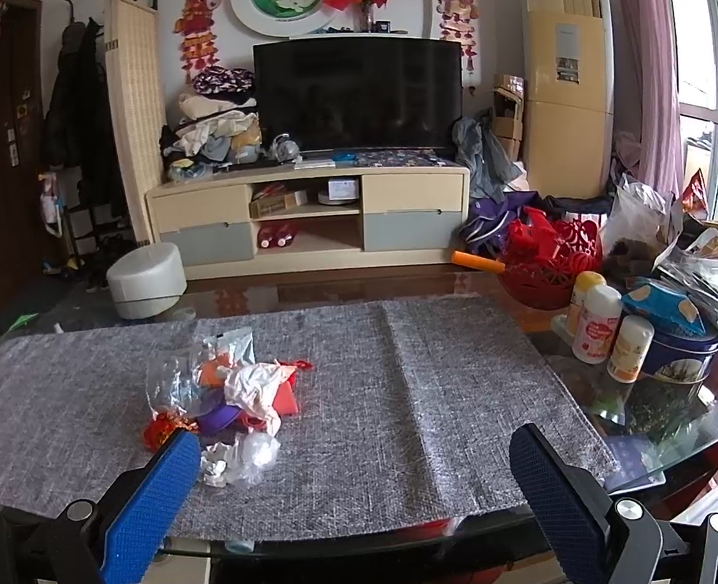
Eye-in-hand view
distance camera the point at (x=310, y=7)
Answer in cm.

Around 166.1 centimeters.

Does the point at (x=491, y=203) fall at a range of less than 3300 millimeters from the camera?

yes

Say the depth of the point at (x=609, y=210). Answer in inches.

Somewhere near 60.0 inches.

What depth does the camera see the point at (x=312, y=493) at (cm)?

31.3 centimeters or so.

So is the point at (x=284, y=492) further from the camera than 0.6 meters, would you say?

no

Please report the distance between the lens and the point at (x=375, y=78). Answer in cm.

Somewhere near 177.7 centimeters.

